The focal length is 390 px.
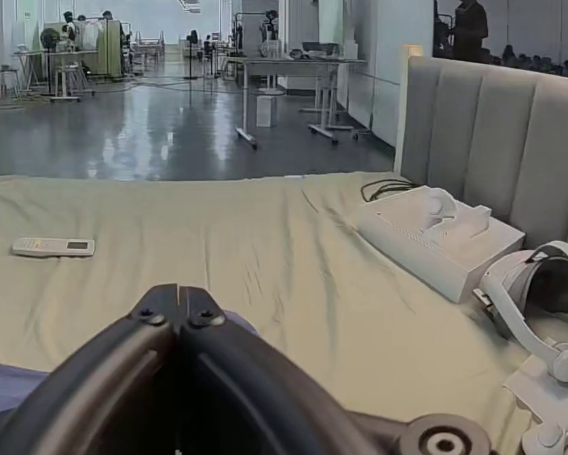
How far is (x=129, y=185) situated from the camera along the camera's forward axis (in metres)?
0.976

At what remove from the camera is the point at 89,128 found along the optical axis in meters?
3.559

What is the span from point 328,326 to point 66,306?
1.260 feet

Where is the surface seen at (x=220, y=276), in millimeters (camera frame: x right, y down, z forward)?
(-104, 83, 653)

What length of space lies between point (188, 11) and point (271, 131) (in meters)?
3.999

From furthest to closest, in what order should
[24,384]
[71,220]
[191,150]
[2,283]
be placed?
1. [191,150]
2. [71,220]
3. [2,283]
4. [24,384]

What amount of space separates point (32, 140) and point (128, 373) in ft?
12.591

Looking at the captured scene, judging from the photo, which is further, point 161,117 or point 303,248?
point 161,117

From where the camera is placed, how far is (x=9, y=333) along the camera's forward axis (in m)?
0.434

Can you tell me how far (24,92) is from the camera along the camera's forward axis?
5.040 meters

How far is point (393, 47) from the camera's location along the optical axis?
3028mm

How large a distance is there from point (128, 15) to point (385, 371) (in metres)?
7.221

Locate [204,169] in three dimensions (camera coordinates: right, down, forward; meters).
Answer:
(-0.558, -0.406, 2.680)

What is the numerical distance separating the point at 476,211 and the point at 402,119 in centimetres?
49.3

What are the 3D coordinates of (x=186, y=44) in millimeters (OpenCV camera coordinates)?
(-1624, -3168, 6044)

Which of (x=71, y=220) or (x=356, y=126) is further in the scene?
(x=356, y=126)

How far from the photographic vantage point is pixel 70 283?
0.565 meters

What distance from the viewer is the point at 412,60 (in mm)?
1026

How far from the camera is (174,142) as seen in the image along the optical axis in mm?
3246

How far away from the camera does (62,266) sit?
1.972 feet

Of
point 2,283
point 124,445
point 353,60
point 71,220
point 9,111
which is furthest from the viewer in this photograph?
point 9,111

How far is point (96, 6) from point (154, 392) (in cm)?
762.4

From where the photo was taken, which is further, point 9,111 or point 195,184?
point 9,111
